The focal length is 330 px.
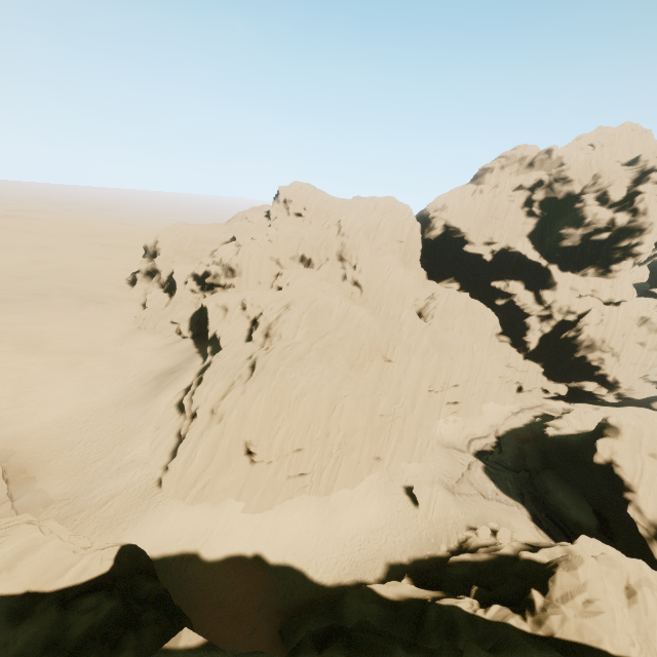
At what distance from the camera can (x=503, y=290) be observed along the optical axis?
58.3 m

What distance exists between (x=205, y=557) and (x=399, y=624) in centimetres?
1427

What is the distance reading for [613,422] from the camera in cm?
3136

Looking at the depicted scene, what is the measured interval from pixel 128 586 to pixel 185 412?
65.2 feet

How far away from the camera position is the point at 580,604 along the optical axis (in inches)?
645

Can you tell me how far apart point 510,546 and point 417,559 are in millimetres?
7436

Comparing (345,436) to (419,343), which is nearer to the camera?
(345,436)

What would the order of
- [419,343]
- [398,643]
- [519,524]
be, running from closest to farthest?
[398,643], [519,524], [419,343]

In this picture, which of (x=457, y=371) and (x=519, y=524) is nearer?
(x=519, y=524)

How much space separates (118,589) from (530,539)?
3142 centimetres

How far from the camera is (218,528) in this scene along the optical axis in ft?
85.7

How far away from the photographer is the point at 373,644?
5.46 m

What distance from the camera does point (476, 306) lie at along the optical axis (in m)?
58.5

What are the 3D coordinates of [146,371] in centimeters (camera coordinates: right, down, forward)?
(-2409, 563, 4344)

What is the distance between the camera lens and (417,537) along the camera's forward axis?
29812 mm

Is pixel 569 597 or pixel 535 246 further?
pixel 535 246

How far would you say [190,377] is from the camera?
39.9 metres

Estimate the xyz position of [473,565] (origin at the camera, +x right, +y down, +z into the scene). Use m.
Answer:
(10.72, 17.47, 24.25)

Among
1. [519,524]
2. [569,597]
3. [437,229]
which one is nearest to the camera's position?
[569,597]

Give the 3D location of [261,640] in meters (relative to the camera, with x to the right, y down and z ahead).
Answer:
(-4.16, 19.29, 20.34)

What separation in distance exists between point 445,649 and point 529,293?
61673 mm

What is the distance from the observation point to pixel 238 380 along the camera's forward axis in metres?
32.5

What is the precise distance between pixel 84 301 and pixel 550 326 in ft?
272
